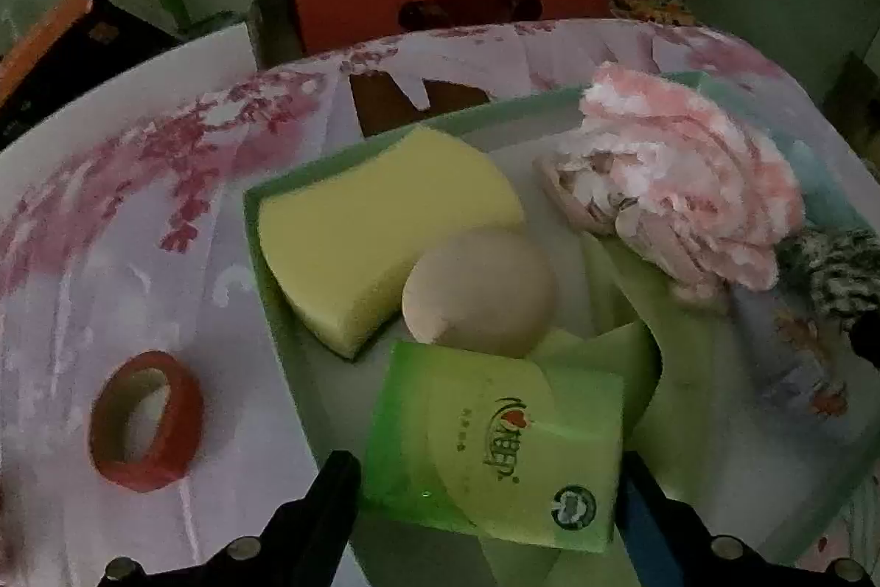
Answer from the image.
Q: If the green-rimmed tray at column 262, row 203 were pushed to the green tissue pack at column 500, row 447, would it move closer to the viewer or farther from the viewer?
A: closer
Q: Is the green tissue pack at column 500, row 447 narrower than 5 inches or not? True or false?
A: true
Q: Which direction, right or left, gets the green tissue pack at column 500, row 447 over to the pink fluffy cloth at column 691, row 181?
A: right
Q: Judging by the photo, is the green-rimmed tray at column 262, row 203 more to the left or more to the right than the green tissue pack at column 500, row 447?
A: left
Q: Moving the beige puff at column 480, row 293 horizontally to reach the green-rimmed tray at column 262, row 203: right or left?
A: left
